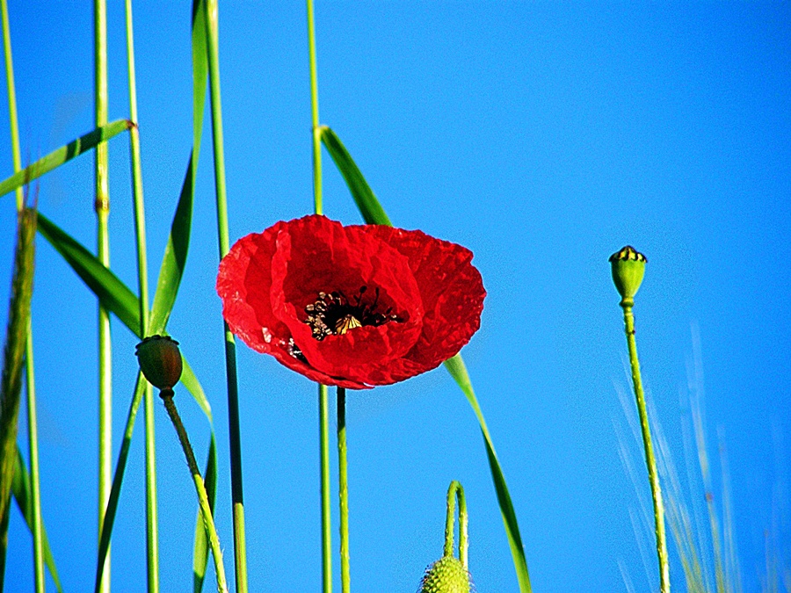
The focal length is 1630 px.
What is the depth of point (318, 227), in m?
0.411
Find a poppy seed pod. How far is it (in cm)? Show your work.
Location: (627, 272)
Opposite edges: (627, 306), (628, 245)
Apparent size = √((628 − 627)² + (306 − 245)²) = 61 px
Physical size ≈ 1.4 cm
Depth = focal length × physical size / apparent size = 1630 × 1.4 / 61 = 37.4 cm
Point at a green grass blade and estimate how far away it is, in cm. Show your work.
Location: (174, 255)
Opposite edges: (156, 332), (193, 149)
Apparent size = √((193 − 156)² + (332 − 149)²) = 187 px
Physical size ≈ 4.8 cm
Depth = focal length × physical size / apparent size = 1630 × 4.8 / 187 = 41.8 cm
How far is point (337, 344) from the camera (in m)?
0.381
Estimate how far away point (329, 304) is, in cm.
42.3
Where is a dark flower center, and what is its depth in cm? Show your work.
Location: (344, 314)
Opposite edges: (305, 320), (392, 309)
Apparent size = √((392 − 305)² + (320 − 309)²) = 88 px
Physical size ≈ 2.3 cm
Depth = focal length × physical size / apparent size = 1630 × 2.3 / 88 = 42.6 cm
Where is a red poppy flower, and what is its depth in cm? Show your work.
Location: (351, 300)
Opposite edges: (217, 286), (481, 310)
Apparent size = √((481 − 217)² + (310 − 286)²) = 265 px
Physical size ≈ 6.6 cm
Depth = focal length × physical size / apparent size = 1630 × 6.6 / 265 = 40.6 cm
